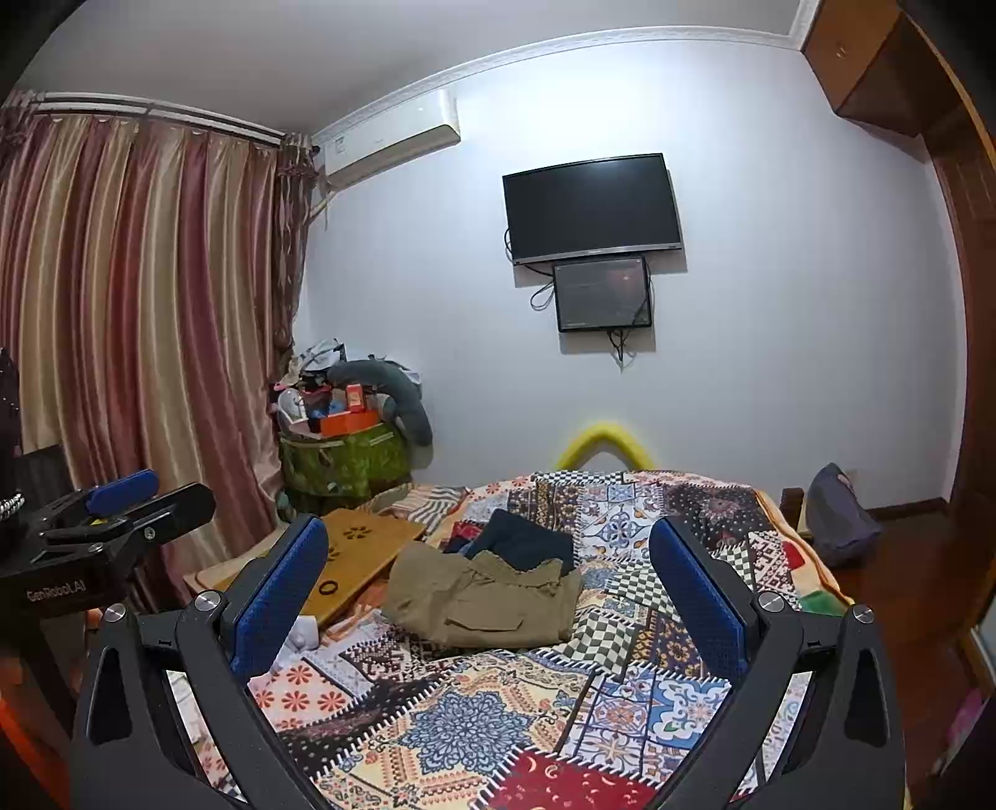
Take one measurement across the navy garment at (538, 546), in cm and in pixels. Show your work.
Actual size ~ 18.9 cm
Endpoints: (480, 532), (574, 555)
Apparent size = sqrt((574 - 480)**2 + (555 - 532)**2) = 97 px
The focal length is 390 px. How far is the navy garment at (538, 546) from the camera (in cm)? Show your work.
Distance = focal length * actual size / apparent size = 390 * 18.9 / 97 = 76.0 cm
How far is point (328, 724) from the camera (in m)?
0.34
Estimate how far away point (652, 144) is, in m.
1.27
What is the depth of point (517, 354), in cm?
173.2
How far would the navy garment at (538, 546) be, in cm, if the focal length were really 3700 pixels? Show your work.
Distance = focal length * actual size / apparent size = 3700 * 18.9 / 97 = 720.9 cm
